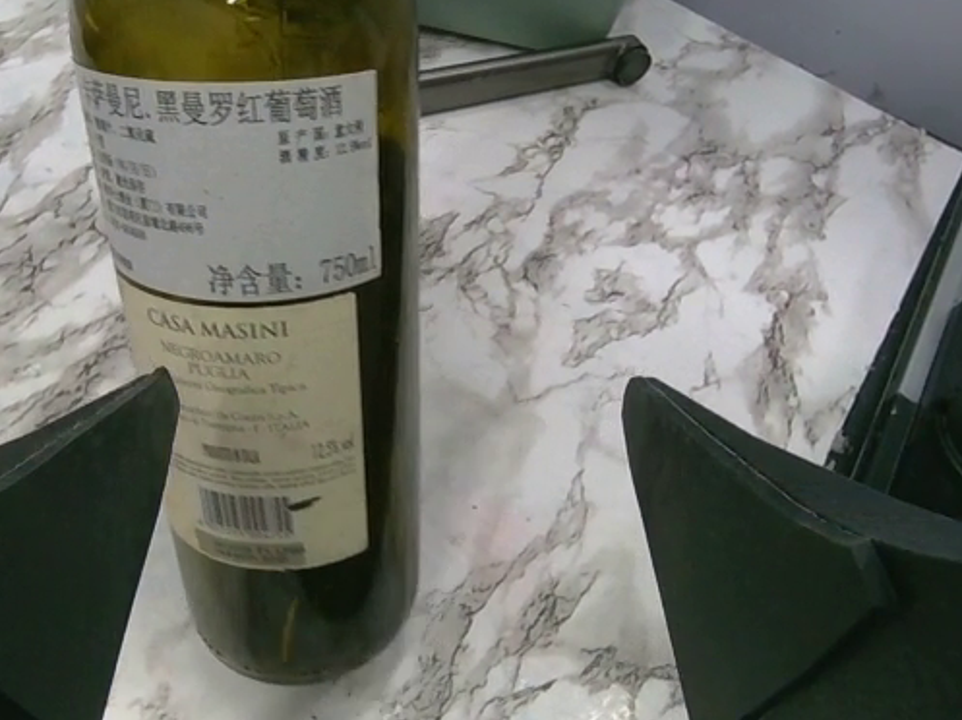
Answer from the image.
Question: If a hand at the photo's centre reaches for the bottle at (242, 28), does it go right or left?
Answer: Left.

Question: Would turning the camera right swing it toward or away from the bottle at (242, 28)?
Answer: Away from.

